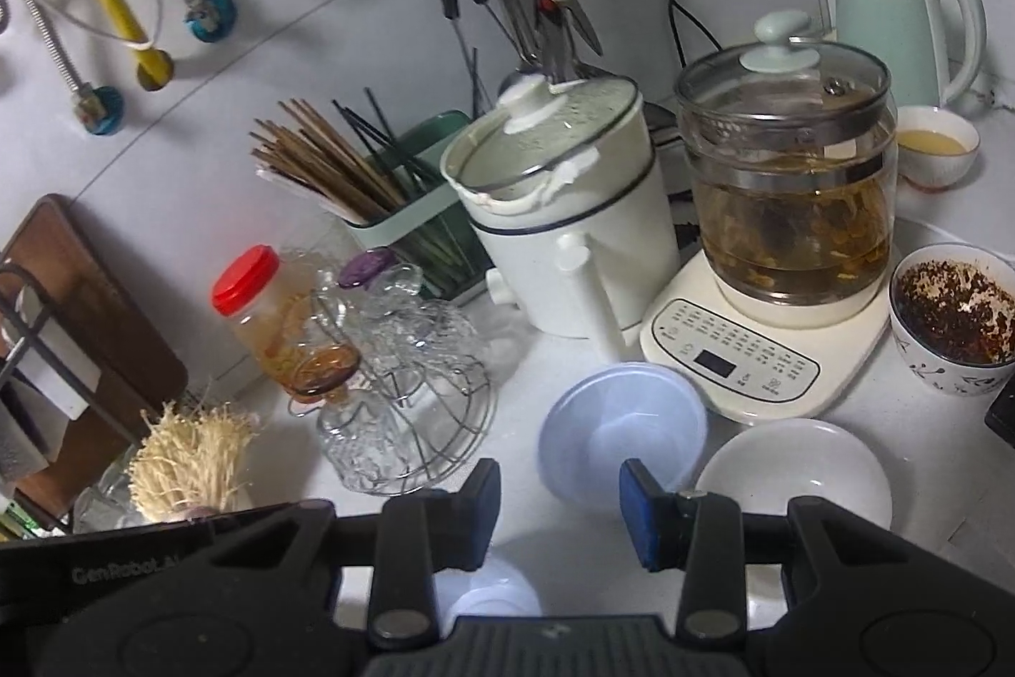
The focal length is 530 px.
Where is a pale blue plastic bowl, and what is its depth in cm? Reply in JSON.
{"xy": [631, 409], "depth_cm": 40.8}
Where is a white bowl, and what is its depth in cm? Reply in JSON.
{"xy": [952, 377], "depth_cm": 27.3}
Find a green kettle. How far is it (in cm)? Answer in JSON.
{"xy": [889, 13], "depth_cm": 41.7}
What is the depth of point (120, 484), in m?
0.485
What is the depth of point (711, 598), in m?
0.061
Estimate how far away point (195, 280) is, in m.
0.515
